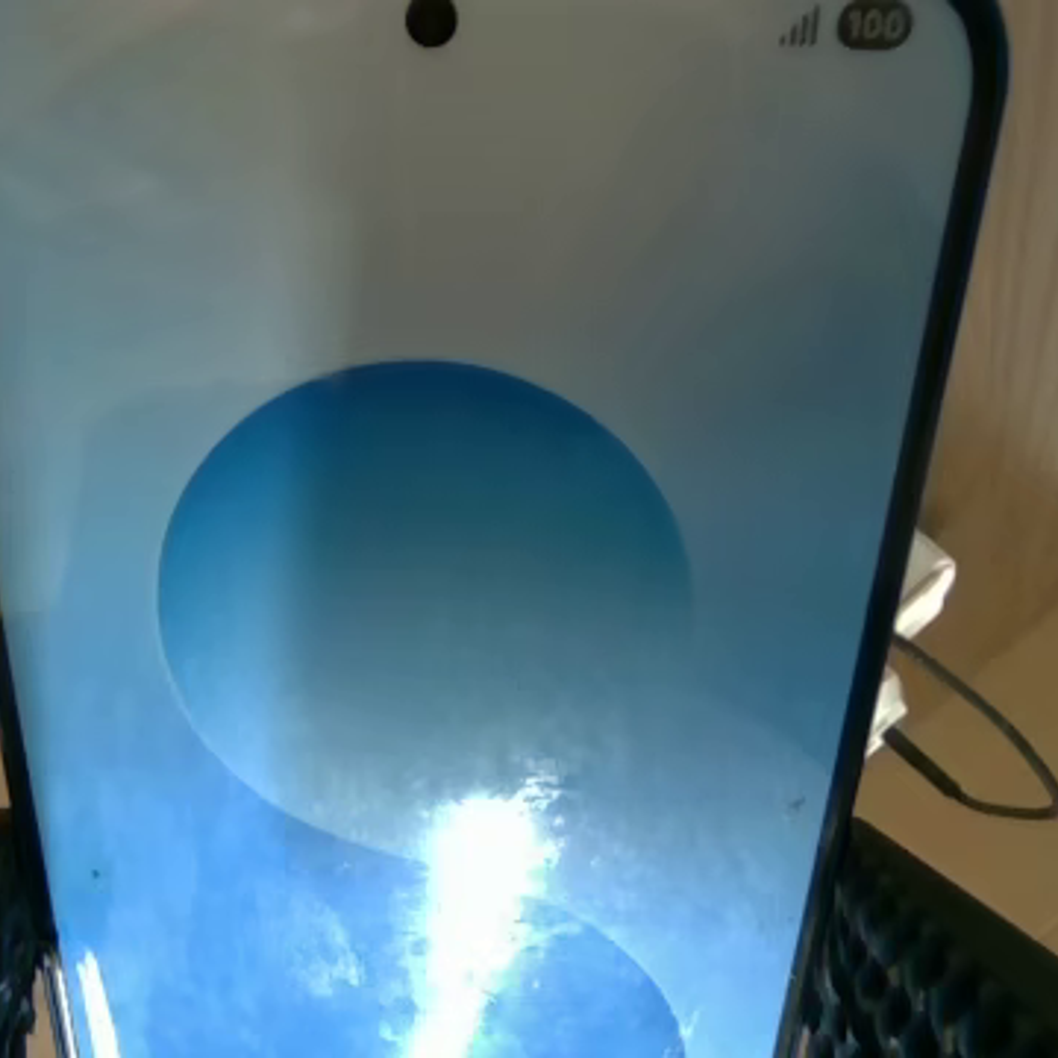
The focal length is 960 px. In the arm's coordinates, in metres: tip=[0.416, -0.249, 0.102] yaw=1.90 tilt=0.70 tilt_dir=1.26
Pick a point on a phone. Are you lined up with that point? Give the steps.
Phone: pixel (442, 292)
Where the gripper would land if lowered straight down: (423, 868)
Gap right in the picture ≈ 0.013 m
Gap up in the picture ≈ 0.051 m
Picture right, in the arm's axes = (cos(yaw), sin(yaw)) = (cos(1.90), sin(1.90)) = (-0.323, 0.946)
Picture up, in the arm's axes = (-sin(yaw), cos(yaw)) = (-0.946, -0.323)
Move = gap right * picture right + gap up * picture up = 0.013 * (-0.323, 0.946) + 0.051 * (-0.946, -0.323) = (-0.052, -0.004) m
Target = tip + move = (0.416, -0.249) + (-0.052, -0.004) = (0.364, -0.253) m
Length of the move = sqrt((-0.052)^2 + (-0.004)^2) = 0.052 m
Lined up (within 0.02 m)? 0.052 >= 0.02, so no
